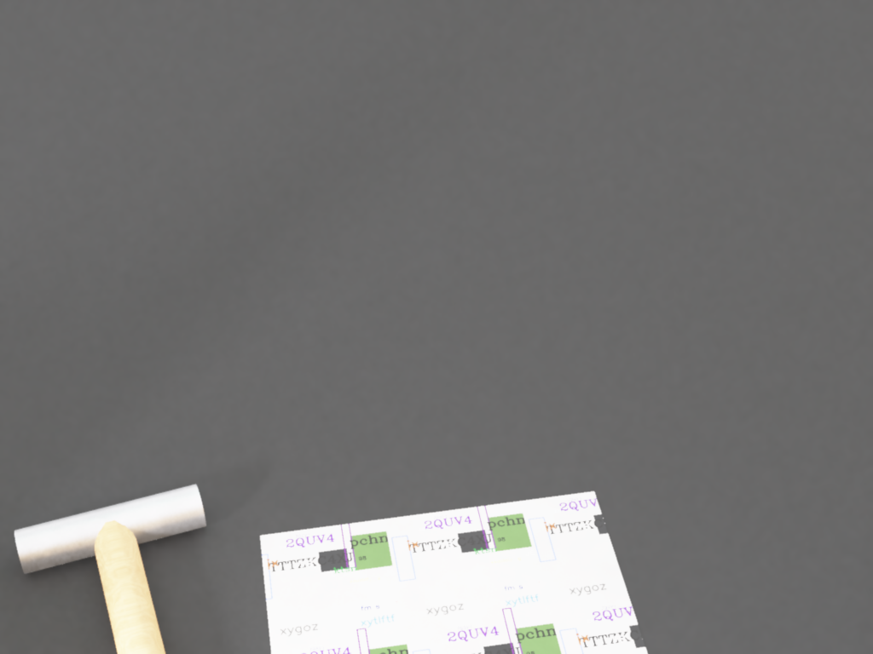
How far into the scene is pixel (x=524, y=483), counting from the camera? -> 93.2 cm
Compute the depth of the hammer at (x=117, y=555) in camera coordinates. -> 85.8 cm
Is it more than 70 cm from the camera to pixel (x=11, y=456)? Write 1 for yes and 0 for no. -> 1
